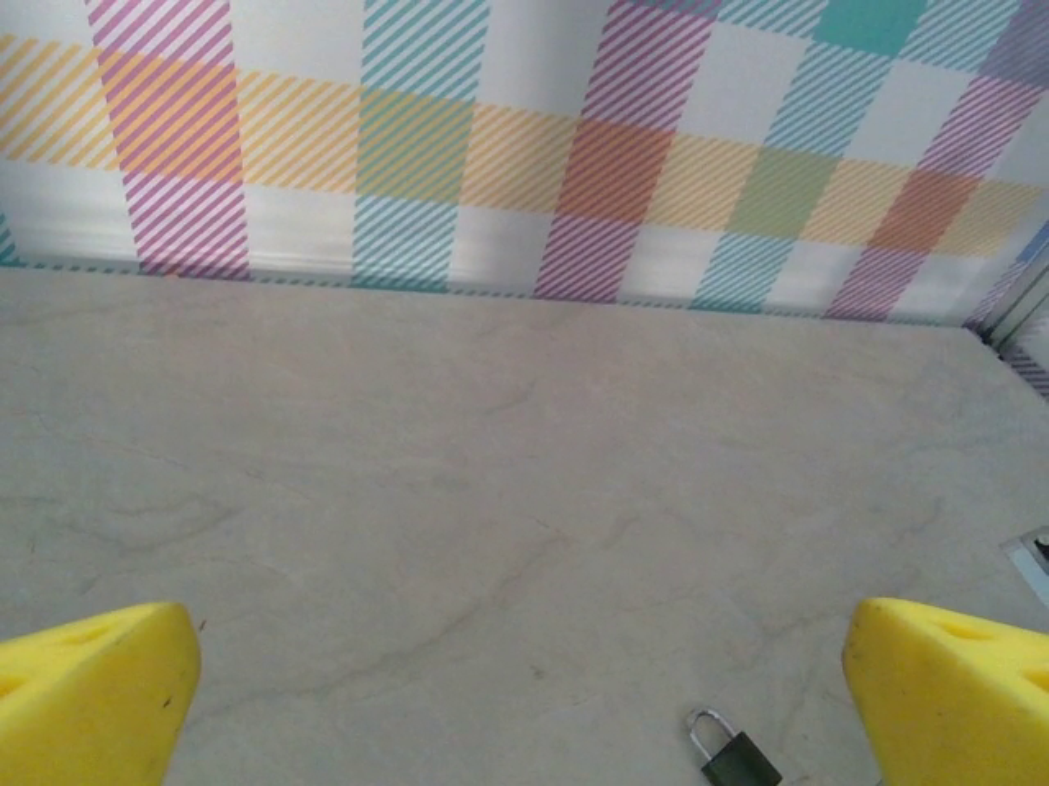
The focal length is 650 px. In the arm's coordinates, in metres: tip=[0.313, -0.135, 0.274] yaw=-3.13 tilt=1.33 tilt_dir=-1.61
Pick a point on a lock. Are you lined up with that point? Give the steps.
Lock: at (748, 757)
Spot straight below the gripper: below the image
Error right in the image ≈ 0.177 m
Error up in the image ≈ 0.083 m
Image right, in the arm's axes = (cos(yaw), sin(yaw)) = (cos(-3.13), sin(-3.13)) = (-1.000, -0.012)
Image up, in the arm's axes = (-sin(yaw), cos(yaw)) = (0.012, -1.000)
Move = error right × image right + error up × image up = 0.177 × (-1.000, -0.012) + 0.083 × (0.012, -1.000) = (-0.176, -0.085) m
Target = tip + move = (0.313, -0.135) + (-0.176, -0.085) = (0.137, -0.220) m
Length of the move = √((-0.176)² + (-0.085)²) = 0.195 m
Lined up (within 0.02 m)? 0.195 ≥ 0.02, so no
